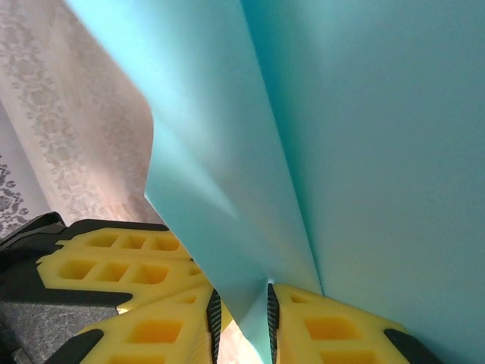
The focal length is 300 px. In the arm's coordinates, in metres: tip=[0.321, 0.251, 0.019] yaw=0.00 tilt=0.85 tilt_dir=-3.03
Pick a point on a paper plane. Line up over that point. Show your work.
Paper plane: at (364, 151)
Where the gripper would land: (246, 296)
Error right in the image: about 0.023 m
Error up in the image: about 0.055 m
Image right, in the arm's axes = (cos(yaw), sin(yaw)) = (cos(0.00), sin(0.00)) = (1.000, 0.000)
Image up, in the arm's axes = (-sin(yaw), cos(yaw)) = (0.000, 1.000)
Move = error right * image right + error up * image up = 0.023 * (1.000, 0.000) + 0.055 * (0.000, 1.000) = (0.023, 0.055) m
New position = tip + move = (0.321, 0.251) + (0.023, 0.055) = (0.344, 0.306) m
Distance to move = sqrt(0.023^2 + 0.055^2) = 0.060 m
Already lined up (within 0.02 m)? 0.060 >= 0.02, so no
